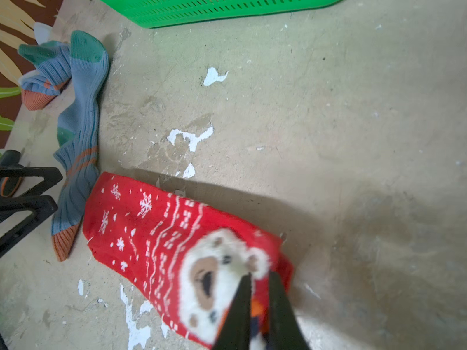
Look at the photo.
If an object at the centre and the green basket at (151, 13) were listed from left to right, would the green basket at (151, 13) be listed after or before the centre object?
Before.
Would moving the gripper right in the camera's view bring it closer to the sock at (79, 118)?
No.
